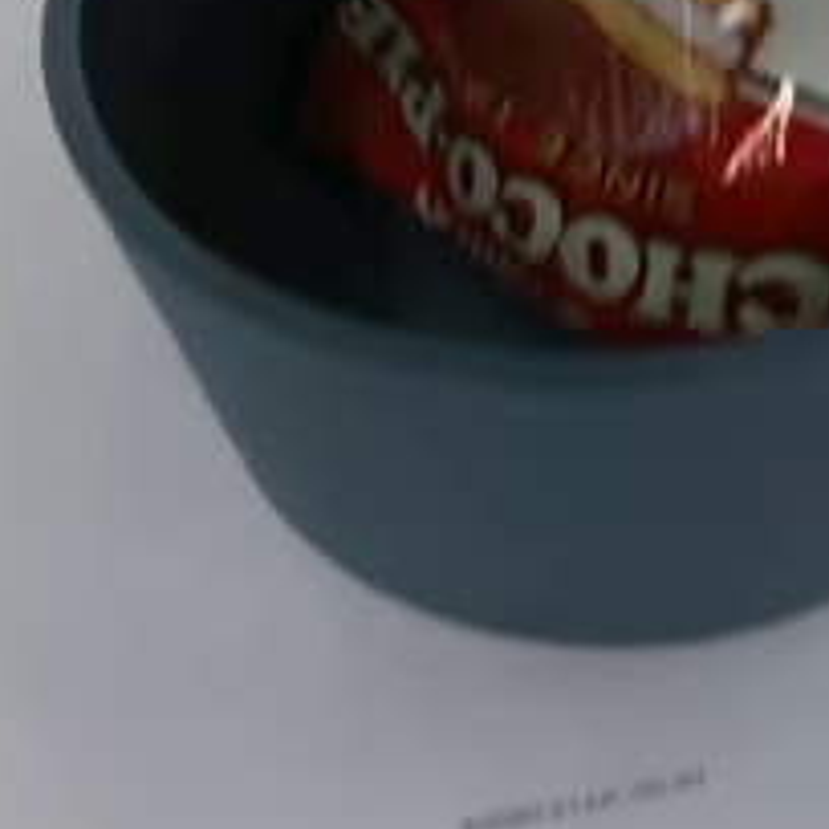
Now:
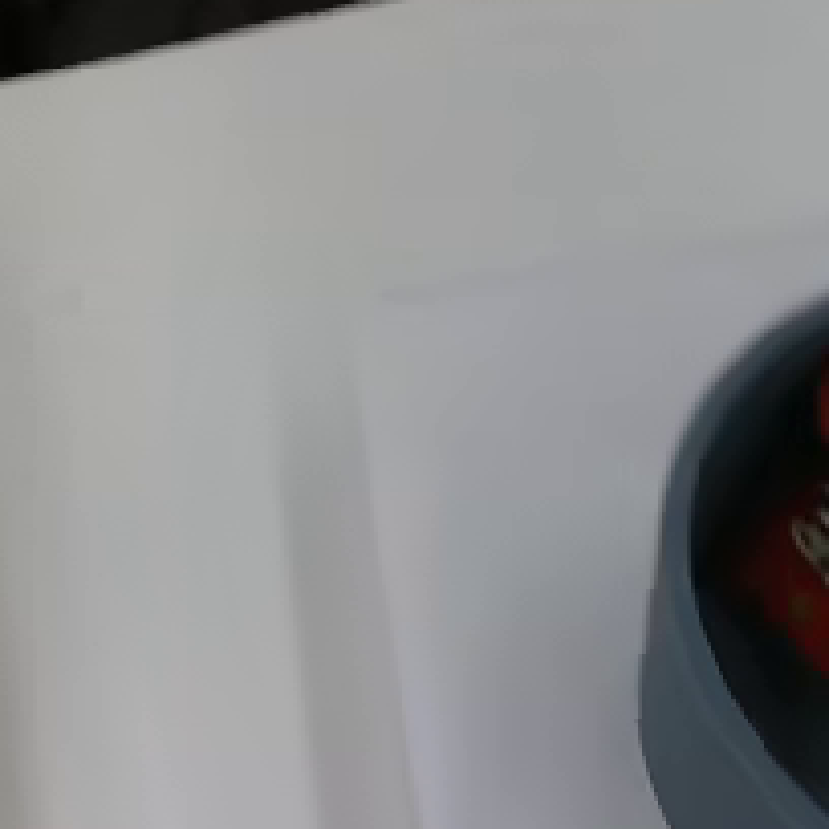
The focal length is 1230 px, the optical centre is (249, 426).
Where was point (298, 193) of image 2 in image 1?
out of view
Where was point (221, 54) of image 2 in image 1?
out of view
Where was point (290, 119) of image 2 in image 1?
out of view
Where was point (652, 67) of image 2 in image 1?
out of view
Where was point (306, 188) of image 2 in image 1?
out of view
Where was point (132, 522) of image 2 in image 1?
out of view
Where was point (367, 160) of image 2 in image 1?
out of view
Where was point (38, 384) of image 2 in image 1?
out of view
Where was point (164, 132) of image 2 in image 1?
out of view
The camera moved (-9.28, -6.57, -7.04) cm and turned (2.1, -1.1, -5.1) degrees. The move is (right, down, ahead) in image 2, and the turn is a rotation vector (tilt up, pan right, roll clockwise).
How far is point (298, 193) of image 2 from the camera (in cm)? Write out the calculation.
Same point in image 1: out of view, so can't triangulate
Depth by eye ~ 46.0 cm
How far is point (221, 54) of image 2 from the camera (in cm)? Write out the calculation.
Same point in image 1: out of view, so can't triangulate
Depth by eye ~ 50.3 cm
